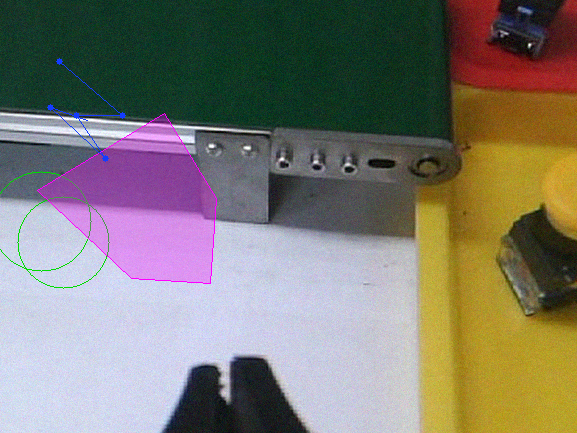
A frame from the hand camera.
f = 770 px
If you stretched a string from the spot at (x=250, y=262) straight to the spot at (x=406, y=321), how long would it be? 7.8 cm
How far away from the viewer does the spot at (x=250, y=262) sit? 37.5 cm
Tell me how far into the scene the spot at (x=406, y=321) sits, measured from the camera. 36.0 cm
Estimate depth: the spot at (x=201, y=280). 36.8 cm
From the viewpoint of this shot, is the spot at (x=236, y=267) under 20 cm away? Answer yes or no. No
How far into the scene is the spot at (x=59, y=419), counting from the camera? 32.8 cm
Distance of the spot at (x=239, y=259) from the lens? 37.6 cm
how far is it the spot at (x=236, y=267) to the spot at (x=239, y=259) 0.5 cm
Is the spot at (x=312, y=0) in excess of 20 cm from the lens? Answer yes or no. Yes
